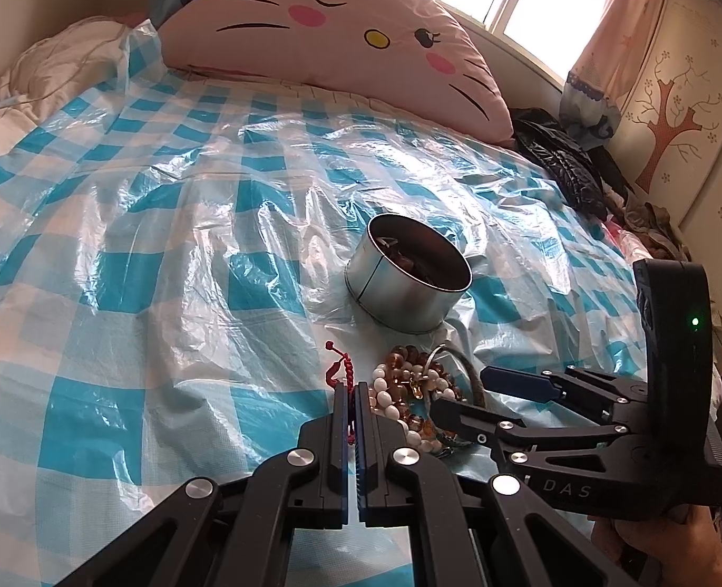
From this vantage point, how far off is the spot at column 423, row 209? 39.9 centimetres or so.
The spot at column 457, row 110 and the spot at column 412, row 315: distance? That's roughly 82.6 centimetres.
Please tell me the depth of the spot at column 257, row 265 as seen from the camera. The spot at column 257, row 265 sits about 22.8 centimetres away.
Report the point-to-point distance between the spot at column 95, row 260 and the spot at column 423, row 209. Around 35.9 centimetres.
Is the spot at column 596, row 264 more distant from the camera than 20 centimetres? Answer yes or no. Yes.
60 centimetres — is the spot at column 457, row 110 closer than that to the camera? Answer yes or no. No.
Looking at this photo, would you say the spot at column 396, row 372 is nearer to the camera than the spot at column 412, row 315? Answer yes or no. Yes.
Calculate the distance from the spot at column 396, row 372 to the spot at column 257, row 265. approx 12.3 centimetres
